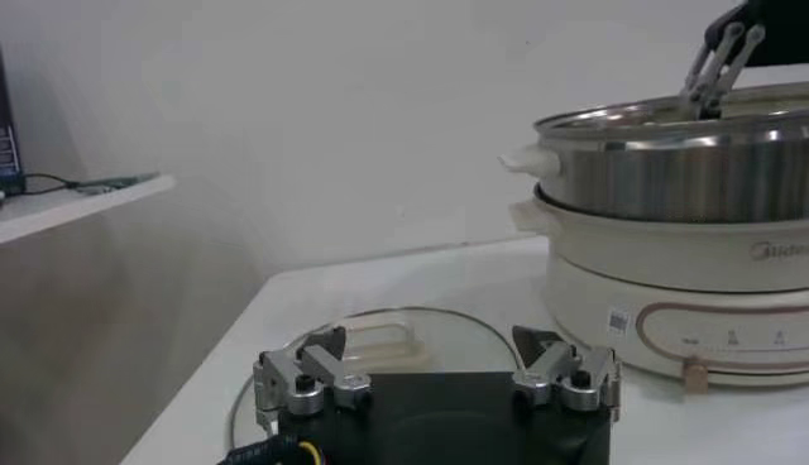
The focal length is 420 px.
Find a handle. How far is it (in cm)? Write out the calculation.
Location: (532, 161)
Opposite edges: (508, 154), (560, 166)
Apparent span = sqrt((560 - 508)^2 + (166 - 154)^2) = 53 px
Physical span ≈ 5.3 cm
Distance from the camera = focal length * physical span / apparent span = 420 * 5.3 / 53 = 42.0 cm
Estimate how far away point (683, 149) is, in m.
0.283
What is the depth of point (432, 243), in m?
0.757
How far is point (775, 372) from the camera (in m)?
0.312
